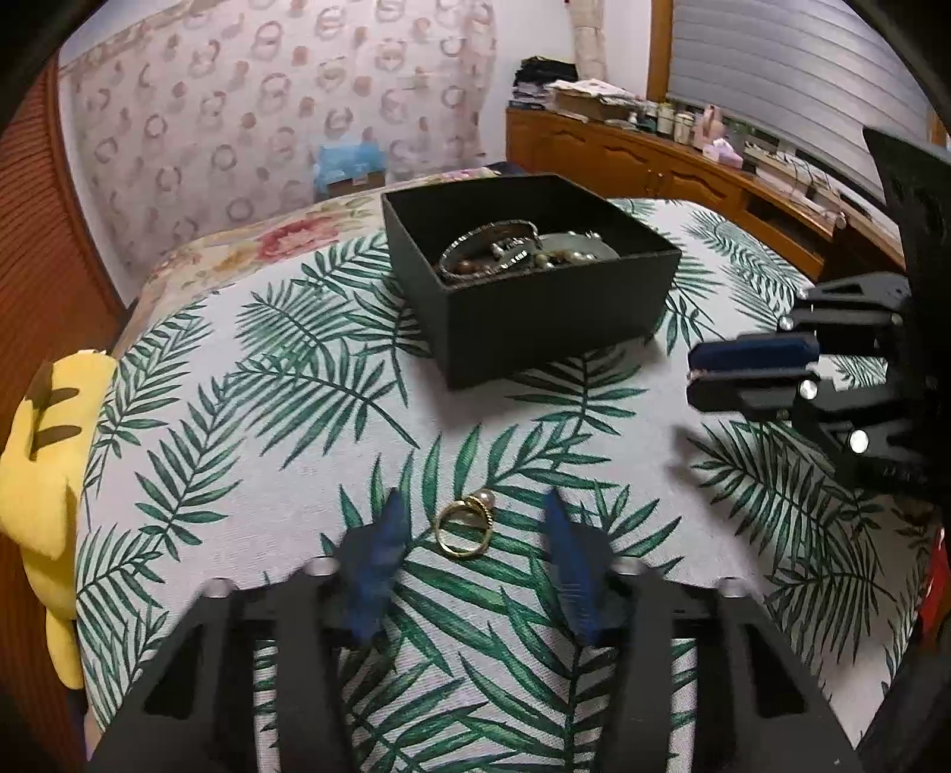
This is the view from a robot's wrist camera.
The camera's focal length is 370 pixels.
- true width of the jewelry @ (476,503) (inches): 1
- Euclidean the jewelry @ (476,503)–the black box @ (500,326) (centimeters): 7
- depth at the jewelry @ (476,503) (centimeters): 13
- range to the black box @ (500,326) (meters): 0.15
